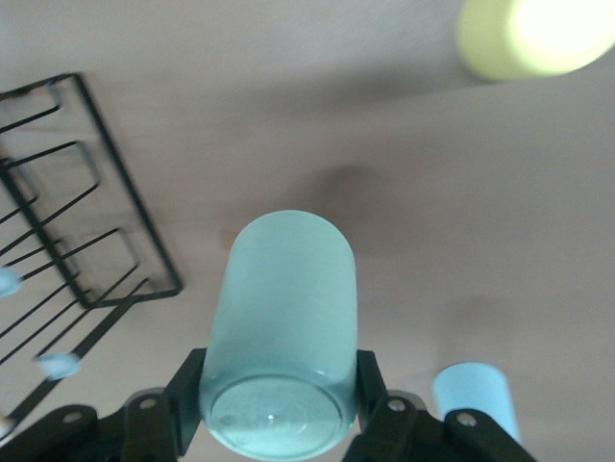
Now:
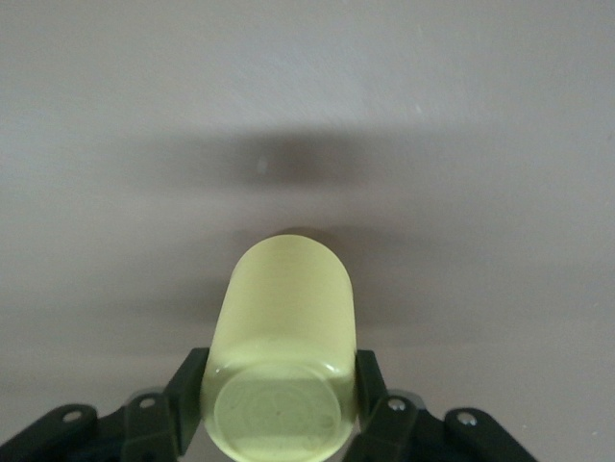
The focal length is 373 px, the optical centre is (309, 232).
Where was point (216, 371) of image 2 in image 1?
moved
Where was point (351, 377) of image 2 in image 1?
moved
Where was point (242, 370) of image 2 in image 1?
moved
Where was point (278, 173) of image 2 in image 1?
out of view
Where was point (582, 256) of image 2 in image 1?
out of view
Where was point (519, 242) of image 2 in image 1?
out of view
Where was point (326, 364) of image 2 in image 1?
moved
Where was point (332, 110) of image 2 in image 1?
out of view
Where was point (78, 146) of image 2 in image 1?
out of view
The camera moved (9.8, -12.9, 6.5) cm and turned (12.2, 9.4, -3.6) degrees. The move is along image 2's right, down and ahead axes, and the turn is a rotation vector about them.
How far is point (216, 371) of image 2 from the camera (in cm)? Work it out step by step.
Match in image 1: it moved, so can't triangulate
Depth ~ 12.6 cm
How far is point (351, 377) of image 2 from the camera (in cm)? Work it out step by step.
Match in image 1: it moved, so can't triangulate
Depth ~ 13.1 cm
